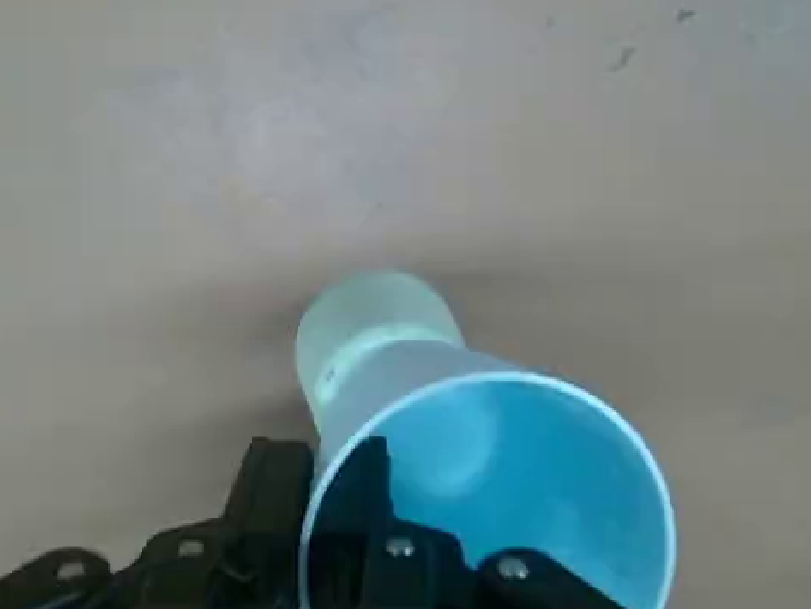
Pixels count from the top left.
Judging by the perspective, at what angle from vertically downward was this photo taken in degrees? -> 12
